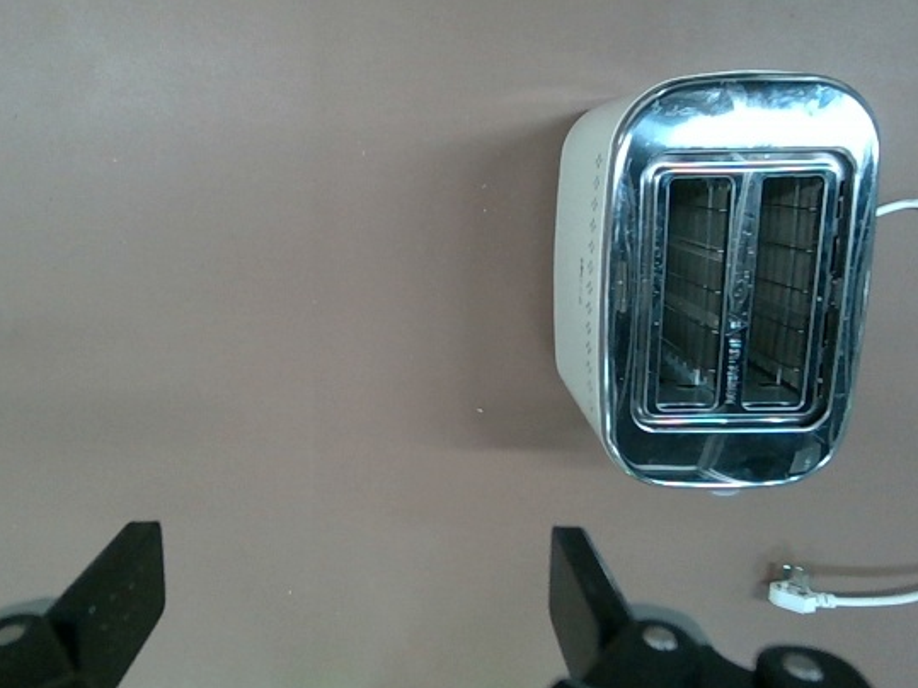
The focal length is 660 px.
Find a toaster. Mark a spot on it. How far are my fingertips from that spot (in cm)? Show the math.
Where the fingertips would meet: pixel (363, 540), depth: about 16.4 cm
Toaster: pixel (717, 191), depth: about 38.5 cm
Ahead = object depth - fingertip depth = 38.5 - 16.4 = 22.1 cm
Right of the fingertips: about 19.4 cm
Down from the fingertips: about -12.4 cm
Straight-line distance = sqrt(ahead^2 + right^2 + down^2) = sqrt(22.1^2 + 19.4^2 + (-12.4)^2) = 31.9 cm
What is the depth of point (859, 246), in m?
0.375
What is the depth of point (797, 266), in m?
0.398
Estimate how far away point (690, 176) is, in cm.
37.3
